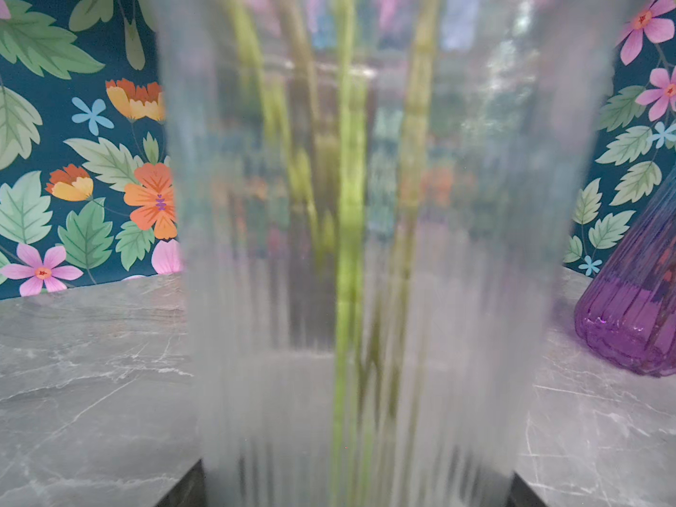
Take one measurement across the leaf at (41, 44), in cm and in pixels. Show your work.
Physical span ~ 4.3 cm
Edges: (27, 68), (53, 26)
Span in pixels = sqrt((53 - 27)**2 + (68 - 26)**2) = 49 px
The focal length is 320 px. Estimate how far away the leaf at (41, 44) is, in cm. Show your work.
Distance from the camera = focal length * physical span / span in pixels = 320 * 4.3 / 49 = 28.1 cm
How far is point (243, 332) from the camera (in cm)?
6.0
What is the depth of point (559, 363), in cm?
31.2
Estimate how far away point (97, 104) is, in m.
0.325
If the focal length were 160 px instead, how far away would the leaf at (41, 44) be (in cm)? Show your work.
Distance from the camera = focal length * physical span / span in pixels = 160 * 4.3 / 49 = 14.0 cm
